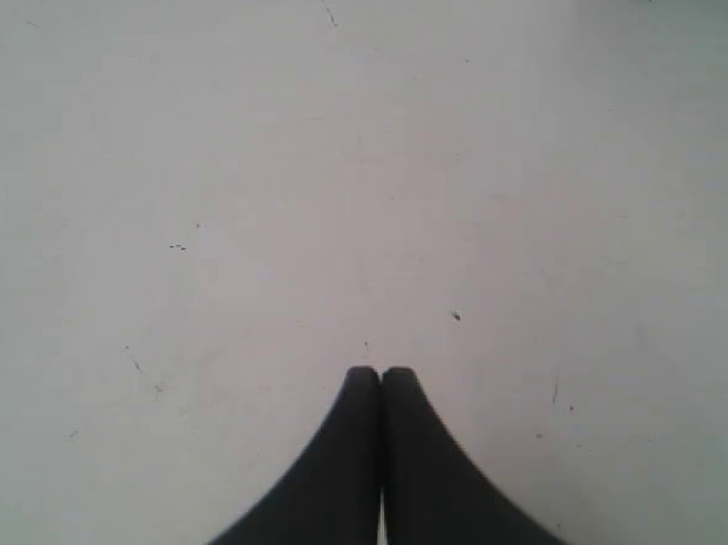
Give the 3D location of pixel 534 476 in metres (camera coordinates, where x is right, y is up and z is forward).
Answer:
(0.062, -0.074, 0.221)

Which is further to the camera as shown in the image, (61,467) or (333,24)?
(333,24)

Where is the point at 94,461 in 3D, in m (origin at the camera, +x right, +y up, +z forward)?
(-0.109, -0.077, 0.251)

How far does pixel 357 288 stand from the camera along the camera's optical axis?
290mm

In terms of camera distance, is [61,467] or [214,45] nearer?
[61,467]

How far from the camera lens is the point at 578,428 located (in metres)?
0.231

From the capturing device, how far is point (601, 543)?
0.680 ft

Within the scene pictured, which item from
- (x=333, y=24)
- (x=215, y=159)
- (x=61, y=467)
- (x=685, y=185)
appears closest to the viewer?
(x=61, y=467)

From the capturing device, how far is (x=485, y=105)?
36.9 centimetres

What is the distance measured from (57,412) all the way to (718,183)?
1.087 feet

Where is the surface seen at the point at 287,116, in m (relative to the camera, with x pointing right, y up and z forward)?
(-0.050, 0.102, 0.389)

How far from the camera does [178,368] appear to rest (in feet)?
0.902

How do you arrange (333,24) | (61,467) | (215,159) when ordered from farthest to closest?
(333,24)
(215,159)
(61,467)

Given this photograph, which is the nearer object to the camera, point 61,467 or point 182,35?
point 61,467

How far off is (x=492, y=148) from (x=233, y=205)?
0.152 m

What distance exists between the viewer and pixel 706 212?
0.292 meters

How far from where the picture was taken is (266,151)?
1.210 ft

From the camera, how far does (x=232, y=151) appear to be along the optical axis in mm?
373

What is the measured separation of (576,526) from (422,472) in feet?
0.521

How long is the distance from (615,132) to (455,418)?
7.84 inches

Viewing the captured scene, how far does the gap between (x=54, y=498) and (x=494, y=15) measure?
39.5cm

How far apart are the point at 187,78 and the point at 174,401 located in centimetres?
25.8

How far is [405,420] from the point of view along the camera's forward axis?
0.094 metres
